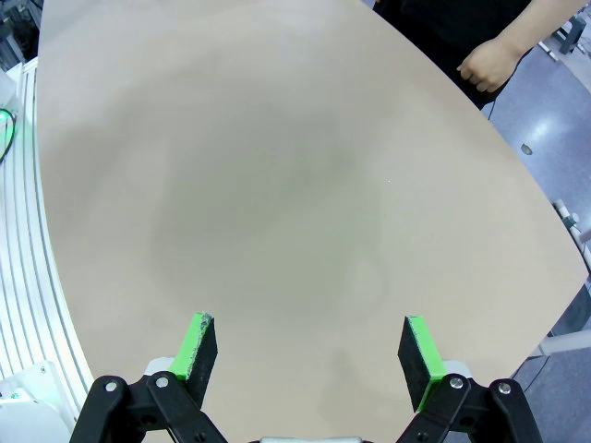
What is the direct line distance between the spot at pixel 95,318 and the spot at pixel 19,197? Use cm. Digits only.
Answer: 42.0
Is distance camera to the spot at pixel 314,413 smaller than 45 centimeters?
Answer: Yes.
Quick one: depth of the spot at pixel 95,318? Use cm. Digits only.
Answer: 29.2
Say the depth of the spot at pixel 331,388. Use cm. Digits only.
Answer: 28.6
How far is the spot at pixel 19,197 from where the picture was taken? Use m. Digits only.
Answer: 0.490
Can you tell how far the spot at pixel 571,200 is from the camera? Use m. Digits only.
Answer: 1.447
